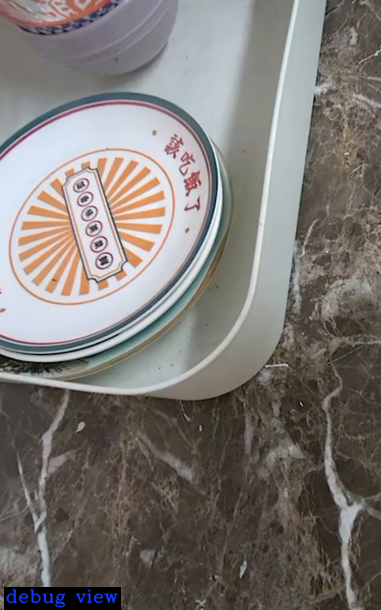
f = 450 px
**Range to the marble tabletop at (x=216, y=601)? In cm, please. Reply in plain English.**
Approximately 22.1cm.

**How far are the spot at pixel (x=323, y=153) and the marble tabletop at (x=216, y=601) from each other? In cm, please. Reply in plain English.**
That's roughly 26.2cm.

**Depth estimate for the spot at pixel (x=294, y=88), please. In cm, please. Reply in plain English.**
23.4cm from the camera.

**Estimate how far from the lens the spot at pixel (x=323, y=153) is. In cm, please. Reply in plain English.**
The depth is 28.2cm.

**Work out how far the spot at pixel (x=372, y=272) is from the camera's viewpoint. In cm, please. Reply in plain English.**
Depth: 24.3cm.

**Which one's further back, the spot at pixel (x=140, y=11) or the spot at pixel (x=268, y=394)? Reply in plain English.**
The spot at pixel (x=140, y=11) is further.

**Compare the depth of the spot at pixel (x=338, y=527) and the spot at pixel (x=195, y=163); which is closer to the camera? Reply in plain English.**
The spot at pixel (x=338, y=527).

